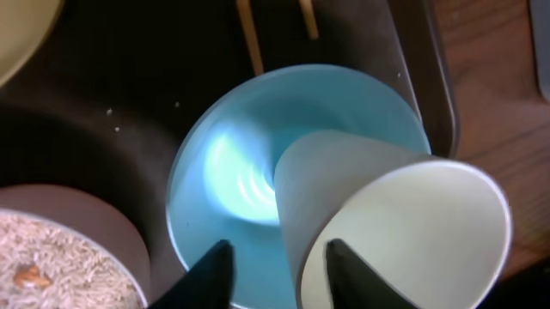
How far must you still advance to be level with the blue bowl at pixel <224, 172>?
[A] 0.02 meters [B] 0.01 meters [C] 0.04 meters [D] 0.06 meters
D
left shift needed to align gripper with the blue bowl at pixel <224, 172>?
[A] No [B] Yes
B
